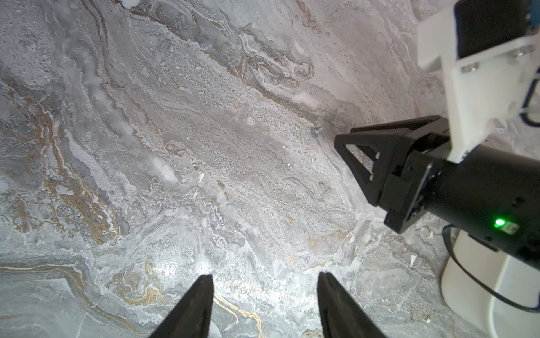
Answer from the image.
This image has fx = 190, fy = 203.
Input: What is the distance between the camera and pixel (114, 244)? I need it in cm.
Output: Somewhere near 20.1 centimetres.
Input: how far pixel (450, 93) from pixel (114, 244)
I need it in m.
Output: About 0.303 metres apart.
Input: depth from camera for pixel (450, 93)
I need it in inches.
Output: 4.2 inches from the camera.
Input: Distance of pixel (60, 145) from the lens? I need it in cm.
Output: Around 19.2 centimetres.
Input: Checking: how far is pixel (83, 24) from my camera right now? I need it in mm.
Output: Depth: 198 millimetres.
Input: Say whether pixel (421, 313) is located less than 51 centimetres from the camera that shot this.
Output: yes
